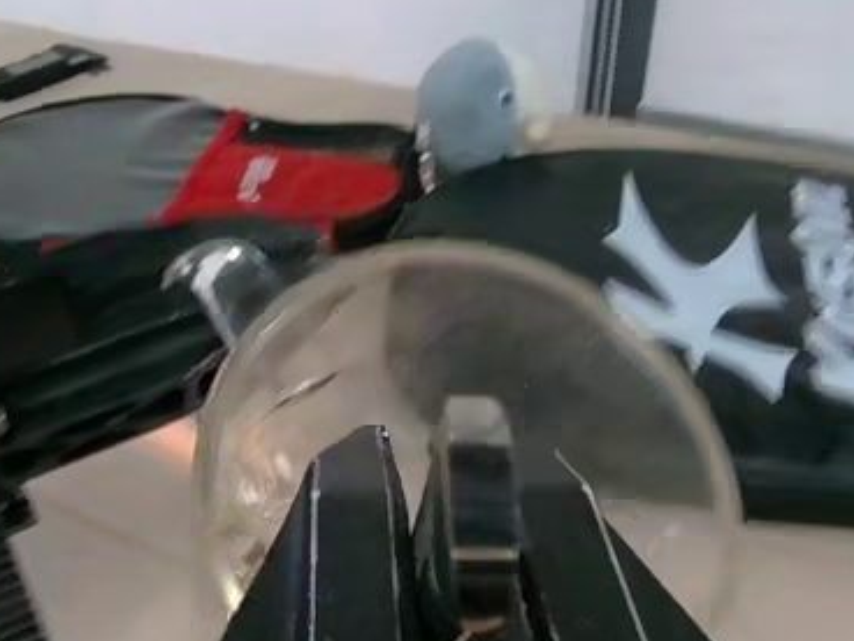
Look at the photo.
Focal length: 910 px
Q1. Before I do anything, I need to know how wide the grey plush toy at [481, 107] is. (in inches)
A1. 2.4in or so.

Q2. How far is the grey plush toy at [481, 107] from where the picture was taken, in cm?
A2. Roughly 44.9cm.

